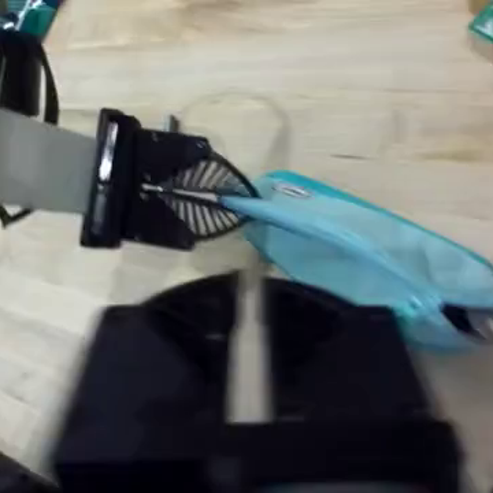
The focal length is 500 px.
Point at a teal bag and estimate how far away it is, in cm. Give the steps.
Pixel: (340, 244)
Edges: (243, 197), (475, 313)
Apparent size = sqrt((475 - 243)^2 + (313 - 197)^2) = 259 px
Physical size ≈ 17.8 cm
Distance = focal length * physical size / apparent size = 500 * 17.8 / 259 = 34.4 cm
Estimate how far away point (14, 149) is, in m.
0.287
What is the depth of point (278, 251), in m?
0.415
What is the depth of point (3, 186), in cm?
28.3
